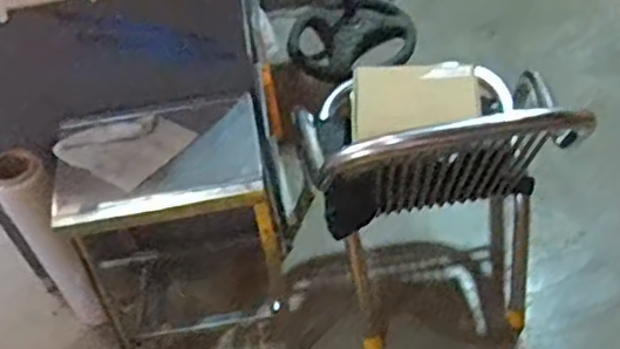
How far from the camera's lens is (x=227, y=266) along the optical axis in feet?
5.70

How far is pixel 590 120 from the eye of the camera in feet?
3.85

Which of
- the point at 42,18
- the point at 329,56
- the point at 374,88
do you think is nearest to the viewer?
the point at 42,18

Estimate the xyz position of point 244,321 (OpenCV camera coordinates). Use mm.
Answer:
(-146, 332, 1692)

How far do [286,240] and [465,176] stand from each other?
1.955ft

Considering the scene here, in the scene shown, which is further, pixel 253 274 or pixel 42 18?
pixel 253 274

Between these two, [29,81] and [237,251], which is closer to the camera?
[29,81]

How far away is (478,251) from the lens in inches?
72.88

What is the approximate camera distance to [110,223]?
4.444 ft

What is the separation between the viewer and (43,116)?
146.6cm

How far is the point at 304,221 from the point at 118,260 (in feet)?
1.53

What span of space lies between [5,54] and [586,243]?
4.359ft

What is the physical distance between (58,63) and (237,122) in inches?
12.95

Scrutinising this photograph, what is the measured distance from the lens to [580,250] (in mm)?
1782

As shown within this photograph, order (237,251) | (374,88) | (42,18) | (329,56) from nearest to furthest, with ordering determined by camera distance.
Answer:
1. (42,18)
2. (374,88)
3. (237,251)
4. (329,56)

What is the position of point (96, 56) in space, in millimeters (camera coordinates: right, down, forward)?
(-379, -209, 1413)

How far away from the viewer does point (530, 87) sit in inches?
62.56

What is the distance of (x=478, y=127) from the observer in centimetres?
111.2

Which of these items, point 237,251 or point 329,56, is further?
point 329,56

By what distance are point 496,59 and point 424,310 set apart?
2.966ft

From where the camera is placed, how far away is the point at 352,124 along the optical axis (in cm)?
157.0

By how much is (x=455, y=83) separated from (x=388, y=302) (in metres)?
0.53

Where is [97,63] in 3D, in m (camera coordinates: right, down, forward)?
(-0.380, -0.197, 1.420)
